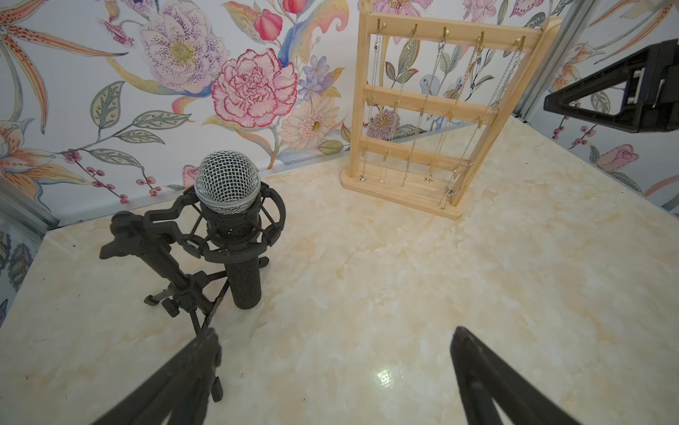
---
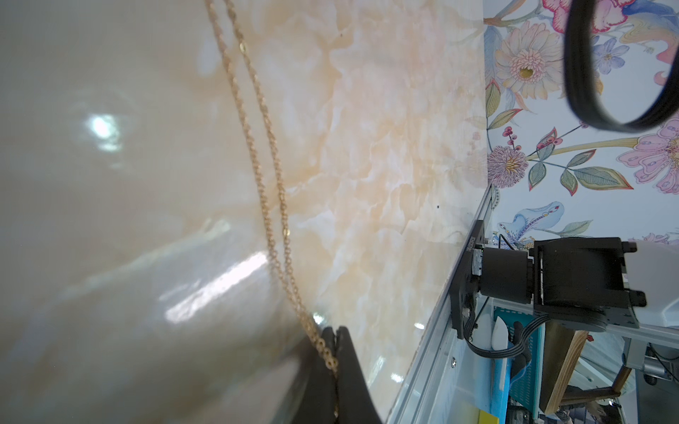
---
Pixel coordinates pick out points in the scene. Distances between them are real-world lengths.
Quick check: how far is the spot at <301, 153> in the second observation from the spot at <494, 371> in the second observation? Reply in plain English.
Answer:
distance from the spot at <301, 153> in the second observation to the spot at <494, 371> in the second observation is roughly 77.8 cm
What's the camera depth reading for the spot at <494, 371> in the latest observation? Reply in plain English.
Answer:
The range from the camera to the spot at <494, 371> in the latest observation is 60.2 cm.
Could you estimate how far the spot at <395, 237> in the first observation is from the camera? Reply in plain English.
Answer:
The depth of the spot at <395, 237> in the first observation is 41.8 cm.
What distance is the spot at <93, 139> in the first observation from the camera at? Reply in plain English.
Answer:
The distance from the camera to the spot at <93, 139> in the first observation is 40.5 cm.
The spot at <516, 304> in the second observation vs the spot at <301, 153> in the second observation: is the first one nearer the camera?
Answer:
Nope.
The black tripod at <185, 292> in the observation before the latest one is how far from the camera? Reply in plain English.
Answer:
From where the picture was taken, the black tripod at <185, 292> in the observation before the latest one is about 26.5 cm away.
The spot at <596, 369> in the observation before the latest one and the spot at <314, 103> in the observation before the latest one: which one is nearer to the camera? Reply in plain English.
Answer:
Between the spot at <596, 369> in the observation before the latest one and the spot at <314, 103> in the observation before the latest one, the one that comes first in depth is the spot at <596, 369> in the observation before the latest one.
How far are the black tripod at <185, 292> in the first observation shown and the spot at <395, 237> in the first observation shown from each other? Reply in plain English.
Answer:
A string stretched from the black tripod at <185, 292> in the first observation shown to the spot at <395, 237> in the first observation shown would measure 31.5 cm.
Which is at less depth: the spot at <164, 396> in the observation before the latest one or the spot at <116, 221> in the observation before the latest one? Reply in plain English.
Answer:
The spot at <164, 396> in the observation before the latest one and the spot at <116, 221> in the observation before the latest one differ in depth, and the closer of them is the spot at <164, 396> in the observation before the latest one.
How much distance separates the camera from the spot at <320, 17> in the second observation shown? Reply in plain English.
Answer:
The scene depth at the spot at <320, 17> in the second observation shown is 9.3 cm.
